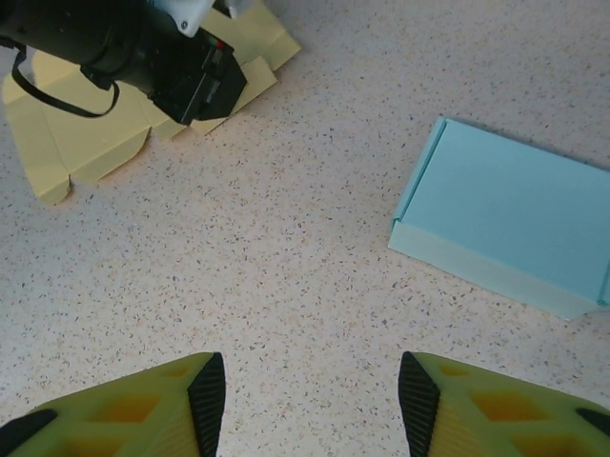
Is the light blue box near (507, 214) leftwards compared to the claw? Yes or no?
Answer:
No
find the forward offset of the light blue box from the fingertips along the gripper's pointing direction
Answer:
Roughly 7.2in
